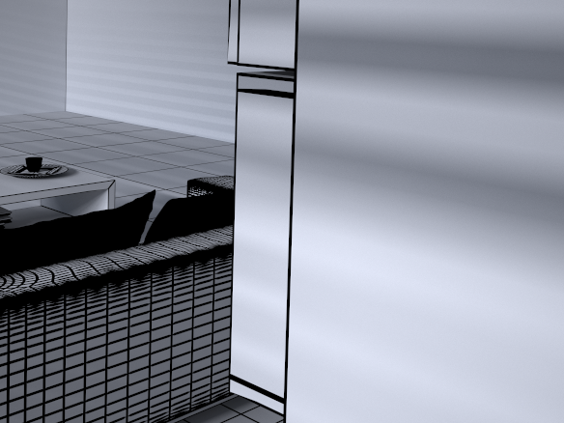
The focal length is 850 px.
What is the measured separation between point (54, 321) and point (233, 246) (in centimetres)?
129

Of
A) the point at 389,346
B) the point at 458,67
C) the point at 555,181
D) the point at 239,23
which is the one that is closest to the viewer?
the point at 555,181

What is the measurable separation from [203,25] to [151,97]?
1.12 m

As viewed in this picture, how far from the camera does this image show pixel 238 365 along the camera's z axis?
113 cm

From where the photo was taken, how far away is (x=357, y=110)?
2.26ft

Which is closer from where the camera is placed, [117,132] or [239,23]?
[239,23]

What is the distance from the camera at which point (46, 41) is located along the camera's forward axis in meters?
9.73

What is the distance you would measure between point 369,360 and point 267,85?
1.37 ft

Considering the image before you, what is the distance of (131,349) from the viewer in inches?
97.1

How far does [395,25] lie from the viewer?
646 millimetres

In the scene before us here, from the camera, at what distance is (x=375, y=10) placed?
26.0 inches

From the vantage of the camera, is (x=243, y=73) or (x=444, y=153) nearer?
(x=444, y=153)

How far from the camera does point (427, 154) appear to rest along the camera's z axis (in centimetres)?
65

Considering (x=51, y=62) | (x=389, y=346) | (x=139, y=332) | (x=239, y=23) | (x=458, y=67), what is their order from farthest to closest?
(x=51, y=62) → (x=139, y=332) → (x=239, y=23) → (x=389, y=346) → (x=458, y=67)

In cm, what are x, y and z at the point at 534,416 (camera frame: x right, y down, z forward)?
(18, 14, 62)

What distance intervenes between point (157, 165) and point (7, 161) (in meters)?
1.18

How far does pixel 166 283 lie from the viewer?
8.23 ft

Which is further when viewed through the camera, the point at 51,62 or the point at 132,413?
the point at 51,62

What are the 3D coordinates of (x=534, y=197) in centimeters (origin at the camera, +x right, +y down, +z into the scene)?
(18, -1, 59)

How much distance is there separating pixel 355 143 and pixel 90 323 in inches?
70.2

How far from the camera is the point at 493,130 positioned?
0.60m

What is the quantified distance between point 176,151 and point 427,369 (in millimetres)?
7007

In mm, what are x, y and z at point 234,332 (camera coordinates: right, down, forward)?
(-59, 151, 1131)
